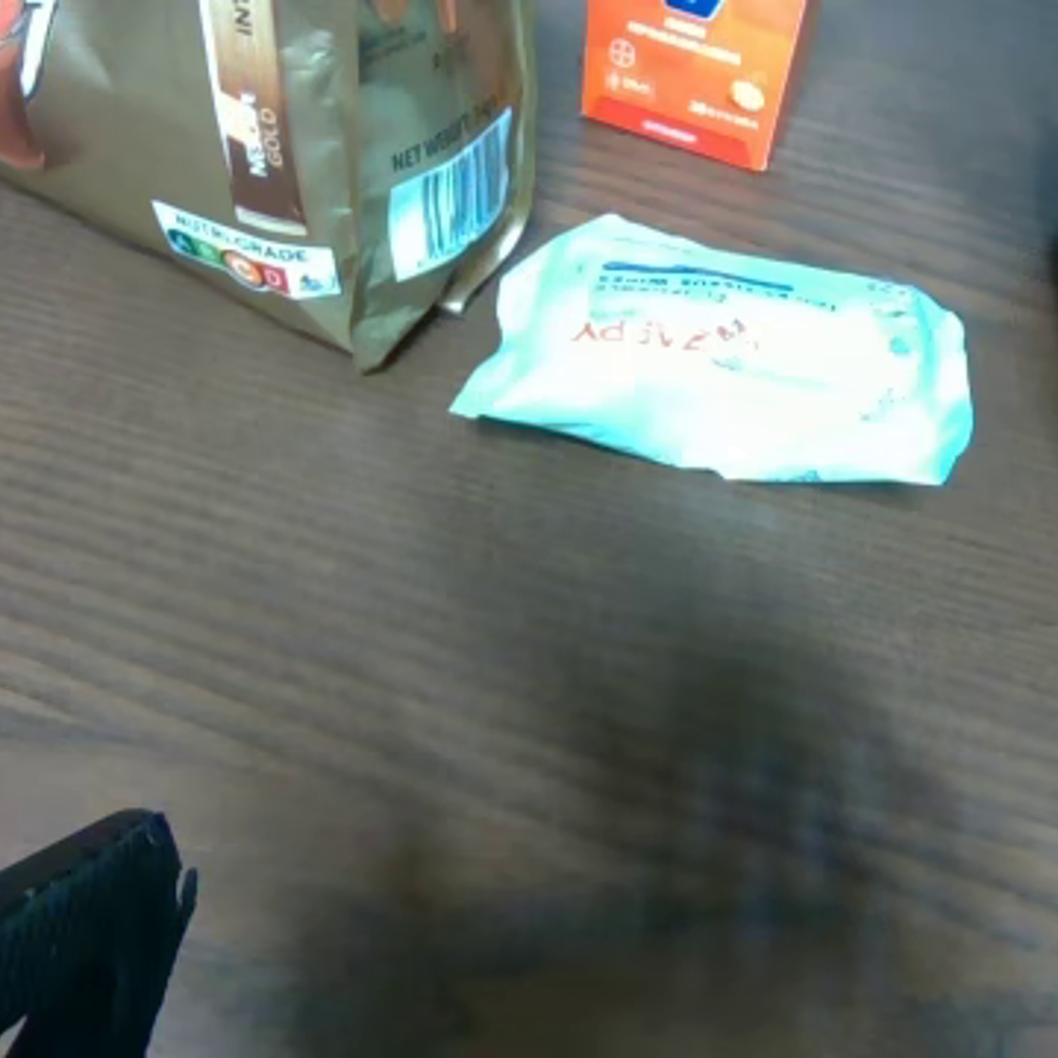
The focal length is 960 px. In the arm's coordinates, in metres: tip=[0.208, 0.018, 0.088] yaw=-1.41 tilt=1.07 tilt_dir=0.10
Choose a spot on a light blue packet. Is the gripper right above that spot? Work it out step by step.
Light blue packet: pixel (756, 368)
Going straight down, the gripper lands at: (575, 1017)
Offset right in the picture ~ 0.037 m
Offset up in the picture ~ 0.140 m
Picture right, in the arm's axes = (cos(yaw), sin(yaw)) = (cos(-1.41), sin(-1.41)) = (0.160, -0.987)
Picture up, in the arm's axes = (-sin(yaw), cos(yaw)) = (0.987, 0.160)
Move = offset right * picture right + offset up * picture up = 0.037 * (0.160, -0.987) + 0.140 * (0.987, 0.160) = (0.144, -0.014) m
Target = tip + move = (0.208, 0.018) + (0.144, -0.014) = (0.352, 0.004) m
Length of the move = sqrt(0.144**2 + (-0.014)**2) = 0.145 m
Lined up (within 0.02 m)? 0.145 >= 0.02, so no
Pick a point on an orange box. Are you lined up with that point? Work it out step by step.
Orange box: pixel (683, 57)
Going straight down, the gripper lands at: (575, 1017)
Offset right in the picture ~ 0.020 m
Offset up in the picture ~ 0.269 m
Picture right, in the arm's axes = (cos(yaw), sin(yaw)) = (cos(-1.41), sin(-1.41)) = (0.160, -0.987)
Picture up, in the arm's axes = (-sin(yaw), cos(yaw)) = (0.987, 0.160)
Move = offset right * picture right + offset up * picture up = 0.020 * (0.160, -0.987) + 0.269 * (0.987, 0.160) = (0.269, 0.023) m
Target = tip + move = (0.208, 0.018) + (0.269, 0.023) = (0.477, 0.041) m
Length of the move = sqrt(0.269**2 + 0.023**2) = 0.270 m
Lined up (within 0.02 m)? 0.270 >= 0.02, so no
